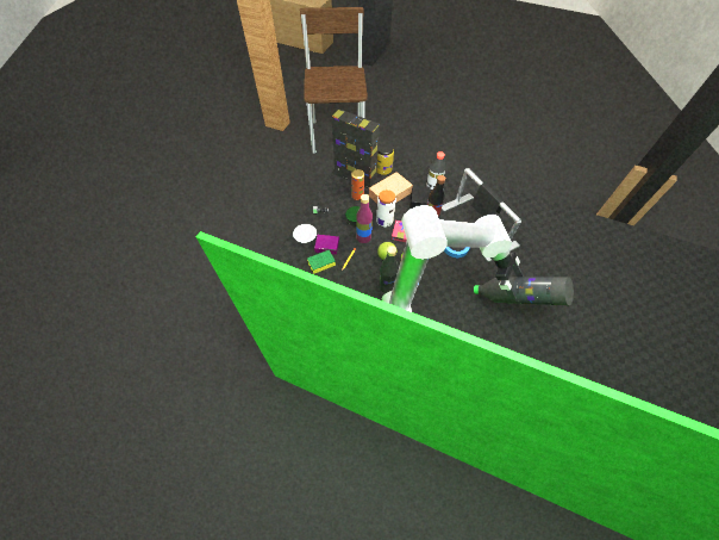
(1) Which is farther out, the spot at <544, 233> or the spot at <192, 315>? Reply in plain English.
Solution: The spot at <192, 315>, I'd say.
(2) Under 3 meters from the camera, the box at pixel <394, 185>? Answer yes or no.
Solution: Yes
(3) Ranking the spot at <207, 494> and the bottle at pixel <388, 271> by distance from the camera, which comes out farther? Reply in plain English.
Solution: That's the spot at <207, 494>.
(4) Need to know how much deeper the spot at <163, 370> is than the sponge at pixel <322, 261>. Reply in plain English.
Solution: 0.60 meters.
